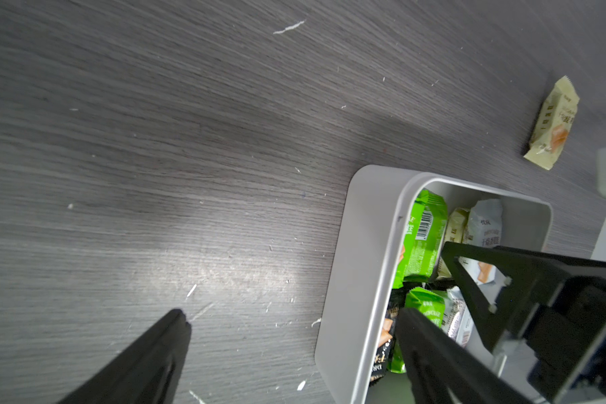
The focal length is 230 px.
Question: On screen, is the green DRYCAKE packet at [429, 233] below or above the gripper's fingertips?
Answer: above

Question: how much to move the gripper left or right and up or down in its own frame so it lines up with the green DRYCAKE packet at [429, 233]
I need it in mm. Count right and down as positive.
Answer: (129, 31)

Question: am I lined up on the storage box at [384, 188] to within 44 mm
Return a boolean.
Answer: false

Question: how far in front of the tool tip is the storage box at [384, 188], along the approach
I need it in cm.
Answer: 7.6

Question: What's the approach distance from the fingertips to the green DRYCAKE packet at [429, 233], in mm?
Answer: 104

